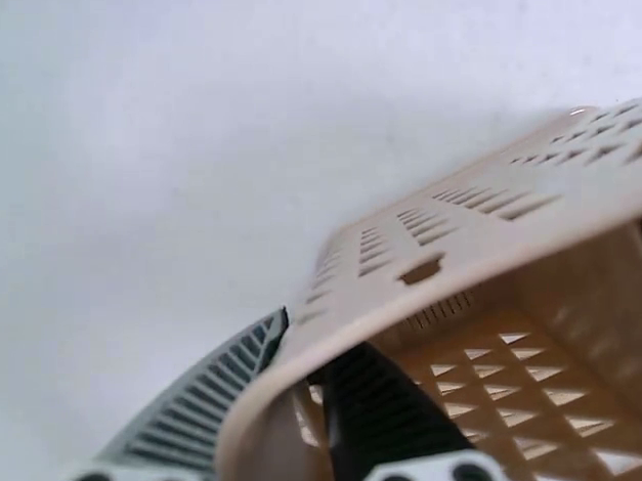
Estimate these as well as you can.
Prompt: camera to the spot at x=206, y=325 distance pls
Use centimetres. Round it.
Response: I'd say 23 cm.

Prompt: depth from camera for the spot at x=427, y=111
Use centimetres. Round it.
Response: It's 21 cm away.

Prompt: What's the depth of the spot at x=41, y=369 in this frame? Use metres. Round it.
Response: 0.24 m.

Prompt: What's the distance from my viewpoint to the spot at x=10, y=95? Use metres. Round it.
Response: That's 0.24 m.

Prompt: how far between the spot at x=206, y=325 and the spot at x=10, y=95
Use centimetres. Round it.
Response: That's roughly 16 cm.

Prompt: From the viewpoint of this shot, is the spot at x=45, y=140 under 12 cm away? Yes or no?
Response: No.

